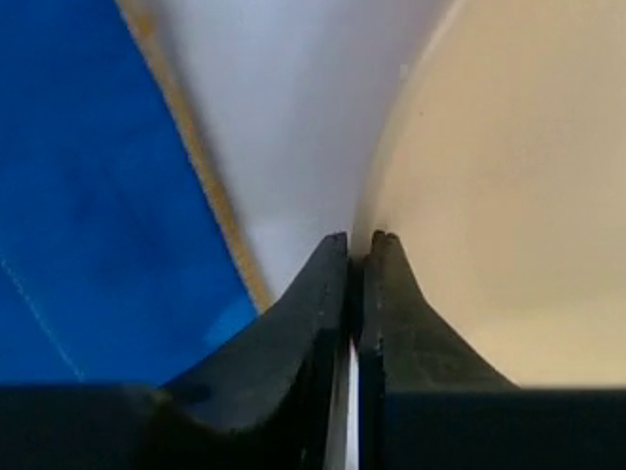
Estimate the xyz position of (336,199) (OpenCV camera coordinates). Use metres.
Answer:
(0.005, -0.008, 0.163)

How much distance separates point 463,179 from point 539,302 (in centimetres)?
4.3

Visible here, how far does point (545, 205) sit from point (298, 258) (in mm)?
56

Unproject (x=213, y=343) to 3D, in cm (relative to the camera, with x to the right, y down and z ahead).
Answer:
(-2.3, 2.5, 18.3)

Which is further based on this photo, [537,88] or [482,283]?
[482,283]

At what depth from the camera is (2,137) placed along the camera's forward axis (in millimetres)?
146

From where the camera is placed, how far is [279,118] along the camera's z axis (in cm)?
15.0

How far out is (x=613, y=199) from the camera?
16.4 cm

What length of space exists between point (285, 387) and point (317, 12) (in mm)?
83

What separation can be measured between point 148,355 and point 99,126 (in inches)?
2.40

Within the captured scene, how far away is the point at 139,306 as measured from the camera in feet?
0.572

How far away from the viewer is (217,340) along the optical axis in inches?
7.19

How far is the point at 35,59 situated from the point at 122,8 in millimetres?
19

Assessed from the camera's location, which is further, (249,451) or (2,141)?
(2,141)

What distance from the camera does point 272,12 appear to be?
137 mm

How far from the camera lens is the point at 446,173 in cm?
15.3

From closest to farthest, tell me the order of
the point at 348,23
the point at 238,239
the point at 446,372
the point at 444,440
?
the point at 444,440 → the point at 446,372 → the point at 348,23 → the point at 238,239

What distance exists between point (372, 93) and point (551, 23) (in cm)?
3.7

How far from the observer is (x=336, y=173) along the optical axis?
159 millimetres

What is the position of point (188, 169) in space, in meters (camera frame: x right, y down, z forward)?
(-0.025, -0.014, 0.155)

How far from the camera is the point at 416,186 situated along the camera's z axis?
0.505 feet

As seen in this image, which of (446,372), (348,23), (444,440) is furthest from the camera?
(348,23)
